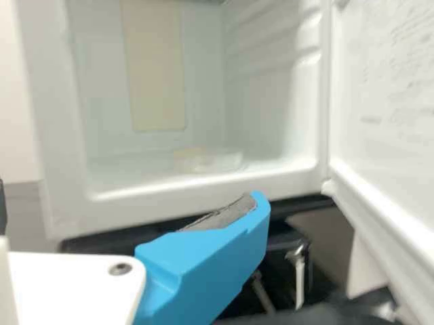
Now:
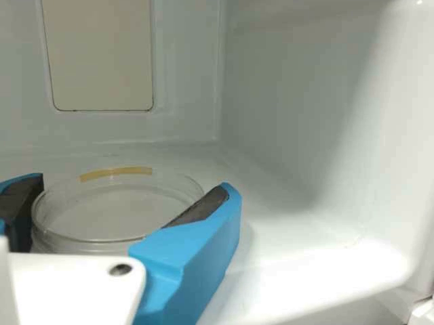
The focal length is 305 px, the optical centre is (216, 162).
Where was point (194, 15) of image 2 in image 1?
[205, 80]
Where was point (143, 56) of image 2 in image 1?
[179, 102]
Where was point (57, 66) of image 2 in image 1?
[134, 110]
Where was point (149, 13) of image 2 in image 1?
[182, 80]
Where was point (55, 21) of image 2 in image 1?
[134, 87]
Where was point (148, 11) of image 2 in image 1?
[181, 79]
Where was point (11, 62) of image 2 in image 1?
[110, 110]
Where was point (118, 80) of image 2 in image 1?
[165, 116]
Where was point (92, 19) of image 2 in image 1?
[153, 85]
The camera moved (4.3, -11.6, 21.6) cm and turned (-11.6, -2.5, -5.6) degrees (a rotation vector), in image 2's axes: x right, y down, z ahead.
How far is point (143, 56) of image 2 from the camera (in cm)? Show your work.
Match in image 1: (179, 102)
Lens distortion: small
Corrected for the turn = (179, 102) rotated by (11.6, 2.5, 5.6) degrees = (200, 32)
Parallax in x = 200 - 143 = 57 px
Pixels from centre = 200 - 216 = -16 px
Depth = (focal length * move right - pixels from centre * move ahead) / parallax = (305 * 4.3 - (-16) * 21.6) / 57 = (1311.5 - (-345.6)) / 57 = 1657.1 / 57 = 29.1 cm
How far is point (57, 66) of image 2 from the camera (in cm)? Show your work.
Match in image 1: (134, 110)
Lens distortion: small
Corrected for the turn = (134, 110) rotated by (11.6, 2.5, 5.6) degrees = (152, 37)
Parallax in x = 152 - 57 = 95 px
Pixels from centre = 152 - 216 = -64 px
Depth = (focal length * move right - pixels from centre * move ahead) / parallax = (305 * 4.3 - (-64) * 21.6) / 95 = (1311.5 - (-1382.4)) / 95 = 2693.9 / 95 = 28.4 cm
